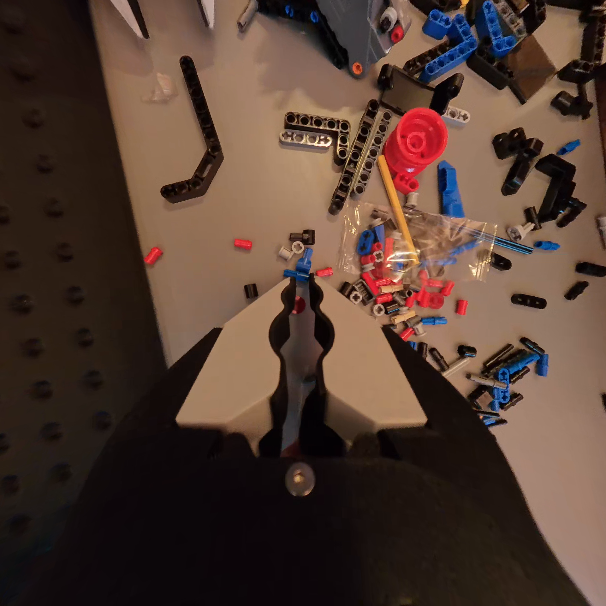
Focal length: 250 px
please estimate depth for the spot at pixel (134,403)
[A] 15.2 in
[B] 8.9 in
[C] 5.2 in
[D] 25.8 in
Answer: C
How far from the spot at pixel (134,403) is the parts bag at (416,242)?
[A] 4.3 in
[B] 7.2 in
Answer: B
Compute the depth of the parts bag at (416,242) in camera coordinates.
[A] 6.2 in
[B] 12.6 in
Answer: A
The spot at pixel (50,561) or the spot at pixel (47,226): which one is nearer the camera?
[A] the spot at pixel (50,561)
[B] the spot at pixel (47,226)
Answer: A
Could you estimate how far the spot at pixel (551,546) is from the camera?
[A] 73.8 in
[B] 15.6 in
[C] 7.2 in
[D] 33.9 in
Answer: C
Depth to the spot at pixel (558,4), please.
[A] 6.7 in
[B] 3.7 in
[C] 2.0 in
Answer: A
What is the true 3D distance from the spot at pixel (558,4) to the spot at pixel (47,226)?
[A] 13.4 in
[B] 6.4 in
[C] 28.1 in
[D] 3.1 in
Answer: A
